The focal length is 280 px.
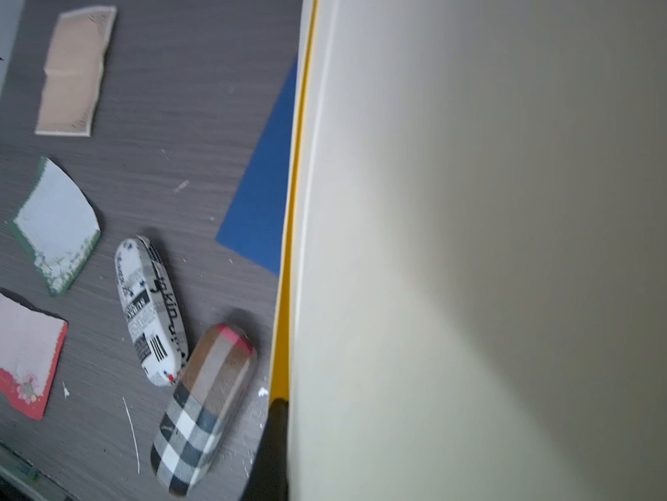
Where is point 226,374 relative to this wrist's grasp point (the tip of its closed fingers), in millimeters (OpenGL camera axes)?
(-86, -55, -151)

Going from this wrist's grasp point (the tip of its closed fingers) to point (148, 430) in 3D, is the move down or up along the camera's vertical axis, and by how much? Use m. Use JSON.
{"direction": "down", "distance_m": 0.138}

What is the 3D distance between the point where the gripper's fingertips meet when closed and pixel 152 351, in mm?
243

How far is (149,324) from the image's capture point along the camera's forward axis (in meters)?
0.264

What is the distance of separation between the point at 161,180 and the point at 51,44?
0.354m

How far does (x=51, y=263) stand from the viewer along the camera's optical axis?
1.123 feet

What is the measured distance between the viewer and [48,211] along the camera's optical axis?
357 millimetres

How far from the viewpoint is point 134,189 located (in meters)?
0.336

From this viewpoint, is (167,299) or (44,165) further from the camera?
(44,165)

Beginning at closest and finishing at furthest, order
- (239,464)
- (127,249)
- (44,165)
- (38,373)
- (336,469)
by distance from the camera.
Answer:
1. (336,469)
2. (239,464)
3. (127,249)
4. (38,373)
5. (44,165)

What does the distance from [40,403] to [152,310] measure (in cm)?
24.2

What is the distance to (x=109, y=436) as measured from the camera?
296 millimetres

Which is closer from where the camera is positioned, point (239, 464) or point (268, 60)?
point (239, 464)

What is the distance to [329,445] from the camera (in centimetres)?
7.3

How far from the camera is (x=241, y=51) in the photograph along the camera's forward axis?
333 millimetres

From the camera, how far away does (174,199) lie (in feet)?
1.058

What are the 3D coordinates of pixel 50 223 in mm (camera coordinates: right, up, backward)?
(-413, 36, -353)

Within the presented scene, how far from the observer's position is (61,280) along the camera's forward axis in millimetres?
335

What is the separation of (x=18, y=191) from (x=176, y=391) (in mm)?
426

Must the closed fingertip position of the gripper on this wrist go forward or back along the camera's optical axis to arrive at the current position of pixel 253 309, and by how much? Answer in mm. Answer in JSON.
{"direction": "forward", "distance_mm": 192}

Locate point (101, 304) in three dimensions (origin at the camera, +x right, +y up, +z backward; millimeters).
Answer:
(-299, -65, -321)

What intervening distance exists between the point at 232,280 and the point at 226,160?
132mm

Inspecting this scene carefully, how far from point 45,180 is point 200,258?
30.7cm

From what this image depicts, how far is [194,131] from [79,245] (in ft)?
0.711

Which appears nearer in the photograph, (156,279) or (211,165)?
(156,279)

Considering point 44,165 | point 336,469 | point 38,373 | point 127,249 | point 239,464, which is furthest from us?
point 44,165

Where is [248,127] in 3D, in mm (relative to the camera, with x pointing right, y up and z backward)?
(-101, 134, -317)
